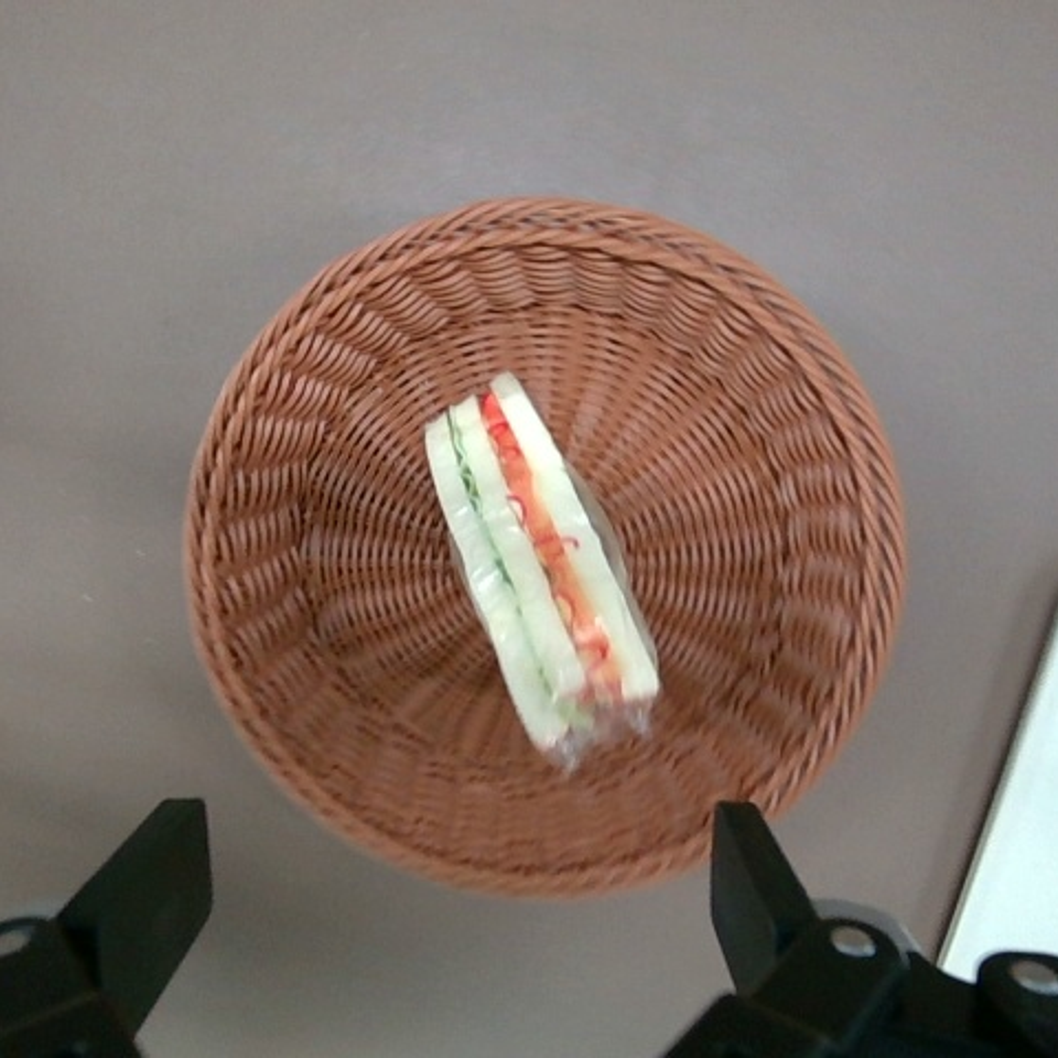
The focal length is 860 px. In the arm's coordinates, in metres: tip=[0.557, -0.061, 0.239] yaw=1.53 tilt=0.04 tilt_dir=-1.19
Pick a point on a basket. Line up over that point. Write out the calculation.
Basket: pixel (746, 395)
Where the gripper would land: (507, 613)
Gap right in the image ≈ 0.099 m
Gap up in the image ≈ 0.075 m
Image right, in the arm's axes = (cos(yaw), sin(yaw)) = (cos(1.53), sin(1.53)) = (0.041, 0.999)
Image up, in the arm's axes = (-sin(yaw), cos(yaw)) = (-0.999, 0.041)
Move = gap right * image right + gap up * image up = 0.099 * (0.041, 0.999) + 0.075 * (-0.999, 0.041) = (-0.071, 0.102) m
New position = tip + move = (0.557, -0.061) + (-0.071, 0.102) = (0.486, 0.041) m
Distance to move = sqrt((-0.071)^2 + 0.102^2) = 0.124 m
Lined up before moving (within 0.02 m)? 0.124 >= 0.02, so no
